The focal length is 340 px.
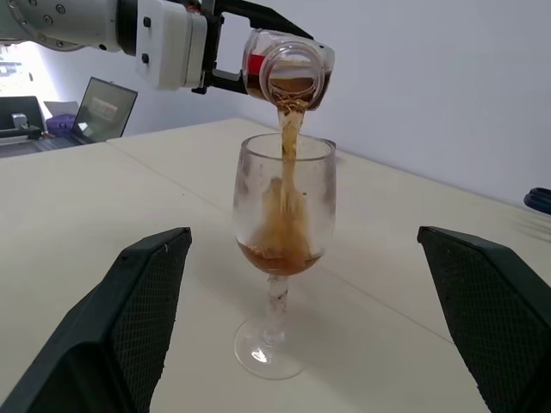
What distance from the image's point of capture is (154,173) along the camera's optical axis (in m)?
0.546

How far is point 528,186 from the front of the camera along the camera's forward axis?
524 millimetres

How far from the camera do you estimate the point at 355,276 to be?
1.165 feet

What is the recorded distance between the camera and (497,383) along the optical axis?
6.8 cm

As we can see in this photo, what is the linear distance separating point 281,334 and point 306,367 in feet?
0.117

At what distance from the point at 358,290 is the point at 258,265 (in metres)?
0.164

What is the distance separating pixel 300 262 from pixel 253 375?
0.338 feet

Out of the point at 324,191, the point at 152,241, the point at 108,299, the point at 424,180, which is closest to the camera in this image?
the point at 108,299

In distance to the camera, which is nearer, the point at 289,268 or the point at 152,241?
the point at 152,241

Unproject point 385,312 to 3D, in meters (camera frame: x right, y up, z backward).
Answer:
(0.104, -0.097, -0.311)

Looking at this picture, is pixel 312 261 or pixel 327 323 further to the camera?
pixel 327 323

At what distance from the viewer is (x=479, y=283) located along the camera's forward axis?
0.074 meters

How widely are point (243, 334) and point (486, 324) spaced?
230mm

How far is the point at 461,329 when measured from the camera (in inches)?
3.18

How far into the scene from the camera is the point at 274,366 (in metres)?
0.253

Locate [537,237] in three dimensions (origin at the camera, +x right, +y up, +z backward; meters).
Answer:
(0.364, -0.041, -0.459)

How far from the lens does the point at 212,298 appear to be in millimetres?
308

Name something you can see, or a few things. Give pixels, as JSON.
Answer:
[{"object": "laptop", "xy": [104, 107]}]
